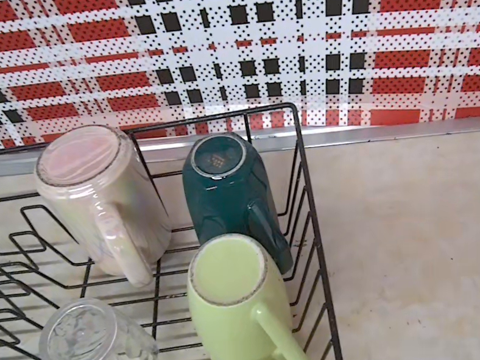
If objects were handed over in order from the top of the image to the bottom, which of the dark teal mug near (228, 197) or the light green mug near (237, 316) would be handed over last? The light green mug.
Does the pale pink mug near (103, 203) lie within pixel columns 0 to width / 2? Yes.
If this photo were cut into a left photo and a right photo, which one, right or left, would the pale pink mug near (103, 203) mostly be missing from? Right.
